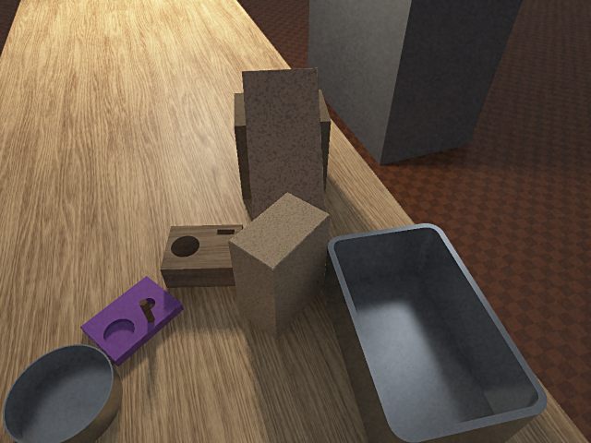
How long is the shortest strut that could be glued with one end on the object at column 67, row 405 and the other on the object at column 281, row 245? 11.5 centimetres
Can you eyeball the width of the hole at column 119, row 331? 2.7 centimetres
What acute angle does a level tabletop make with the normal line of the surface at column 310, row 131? 40 degrees
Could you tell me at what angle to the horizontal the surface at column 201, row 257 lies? 0 degrees
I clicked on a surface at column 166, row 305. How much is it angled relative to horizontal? 0 degrees
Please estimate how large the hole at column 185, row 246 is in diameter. 2.9 centimetres
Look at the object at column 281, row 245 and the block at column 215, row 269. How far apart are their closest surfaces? 2.1 centimetres
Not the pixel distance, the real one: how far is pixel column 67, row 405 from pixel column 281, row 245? 21.7 centimetres
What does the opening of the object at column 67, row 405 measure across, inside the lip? 7.6 centimetres
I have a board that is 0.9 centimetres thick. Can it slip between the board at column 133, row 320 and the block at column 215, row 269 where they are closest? no
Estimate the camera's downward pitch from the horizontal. 45 degrees
